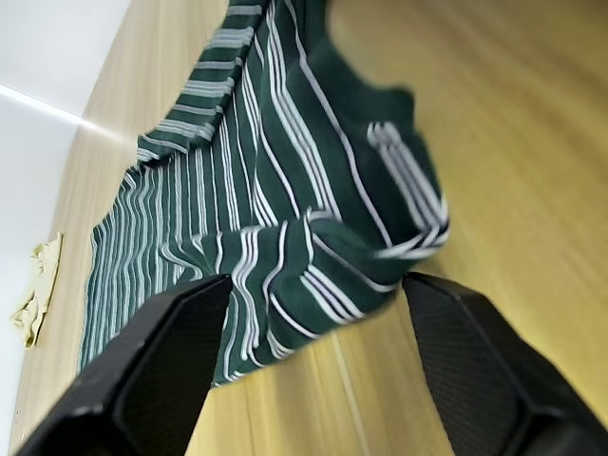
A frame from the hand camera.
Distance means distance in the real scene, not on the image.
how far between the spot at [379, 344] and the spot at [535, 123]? 9.2 cm
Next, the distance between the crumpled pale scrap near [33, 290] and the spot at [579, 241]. 81.5 cm
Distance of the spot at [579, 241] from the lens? 8.1 cm
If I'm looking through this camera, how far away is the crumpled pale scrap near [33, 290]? 58.2 cm
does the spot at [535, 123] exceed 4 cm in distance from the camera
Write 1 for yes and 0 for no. 1
